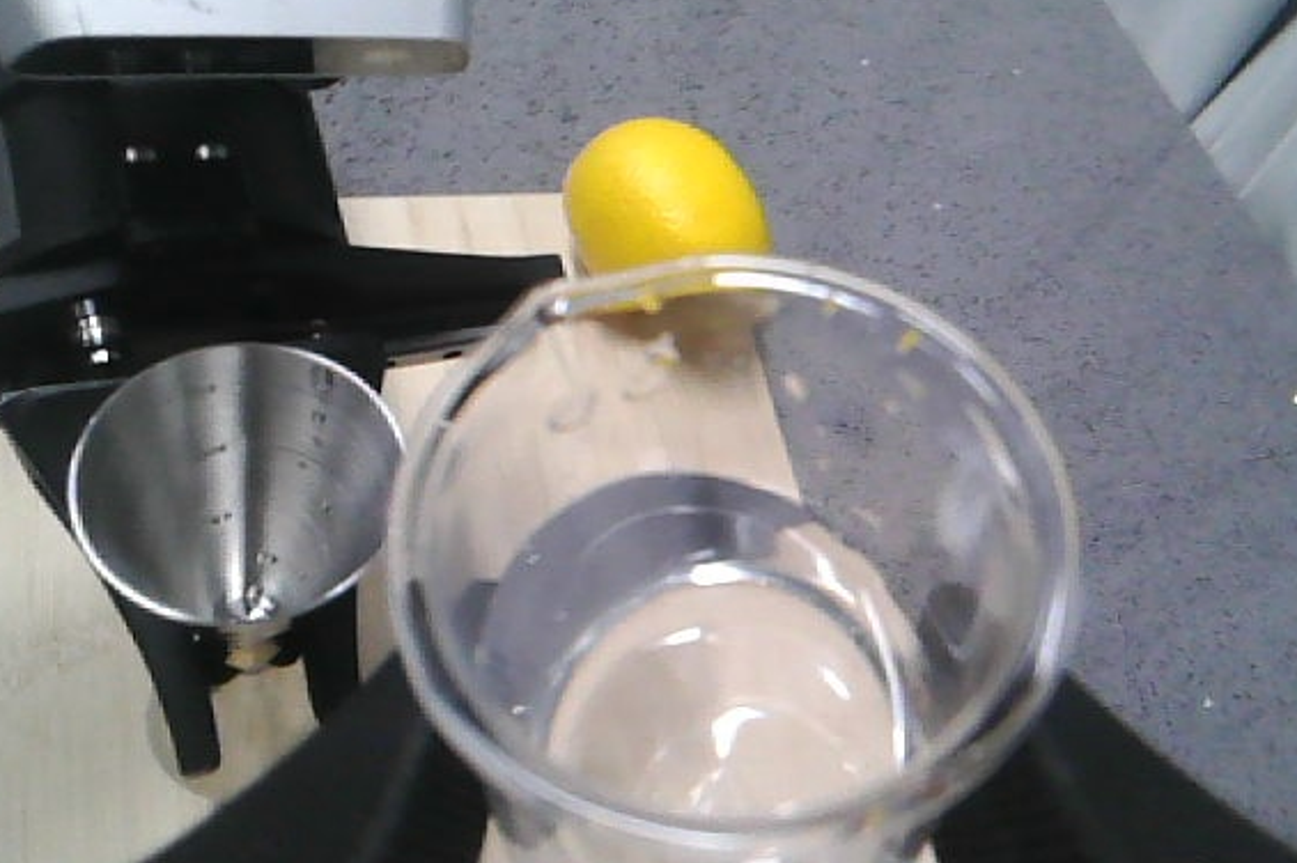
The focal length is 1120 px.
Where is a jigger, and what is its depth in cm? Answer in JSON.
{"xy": [237, 483], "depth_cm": 18.4}
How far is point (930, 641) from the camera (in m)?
0.113
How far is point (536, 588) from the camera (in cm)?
11.1
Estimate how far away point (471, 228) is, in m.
0.414
